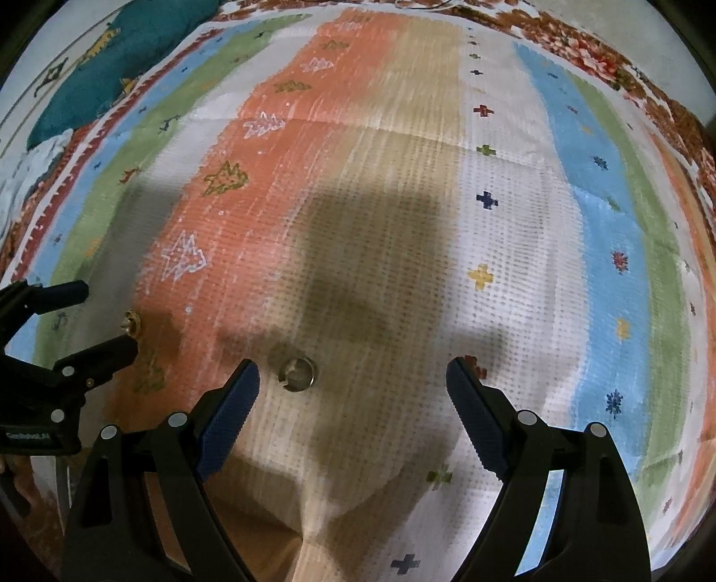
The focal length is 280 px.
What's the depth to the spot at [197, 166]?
19 centimeters

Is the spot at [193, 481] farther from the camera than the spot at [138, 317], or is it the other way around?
the spot at [138, 317]

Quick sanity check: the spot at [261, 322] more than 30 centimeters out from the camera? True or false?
false

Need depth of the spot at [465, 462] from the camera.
12 centimeters

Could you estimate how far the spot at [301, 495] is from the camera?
12 centimeters

